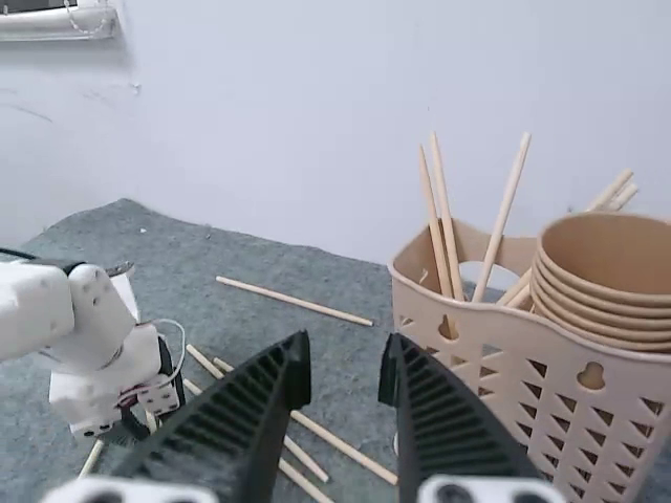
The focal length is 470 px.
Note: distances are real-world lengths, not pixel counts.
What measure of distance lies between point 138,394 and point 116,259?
36.4cm

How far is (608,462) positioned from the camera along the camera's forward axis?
23.0 centimetres

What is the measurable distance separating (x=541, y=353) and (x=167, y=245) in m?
0.524

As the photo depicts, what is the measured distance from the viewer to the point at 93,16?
58.8 centimetres

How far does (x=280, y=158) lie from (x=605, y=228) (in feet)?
1.292

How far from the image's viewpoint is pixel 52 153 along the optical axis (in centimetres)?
79.5

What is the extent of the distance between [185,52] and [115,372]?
0.408 m

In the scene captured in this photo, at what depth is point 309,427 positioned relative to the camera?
35.8cm

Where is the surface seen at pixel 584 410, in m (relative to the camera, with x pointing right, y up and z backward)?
(0.111, -0.074, -0.222)

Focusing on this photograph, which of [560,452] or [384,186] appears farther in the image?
[384,186]

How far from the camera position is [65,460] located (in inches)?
13.78

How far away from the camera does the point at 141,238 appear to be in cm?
64.7

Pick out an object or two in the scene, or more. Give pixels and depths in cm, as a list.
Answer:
- pale wall (315, 105): 49.5 cm
- cups (602, 272): 24.1 cm
- basket (493, 335): 22.6 cm

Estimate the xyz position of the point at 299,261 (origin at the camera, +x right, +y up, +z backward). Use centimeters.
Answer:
(-5.7, -1.1, -56.6)

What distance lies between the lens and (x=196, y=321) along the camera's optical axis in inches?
19.00

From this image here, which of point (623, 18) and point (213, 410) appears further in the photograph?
point (623, 18)

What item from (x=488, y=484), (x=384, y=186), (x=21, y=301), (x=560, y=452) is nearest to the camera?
(x=488, y=484)

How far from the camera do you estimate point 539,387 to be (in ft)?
0.775
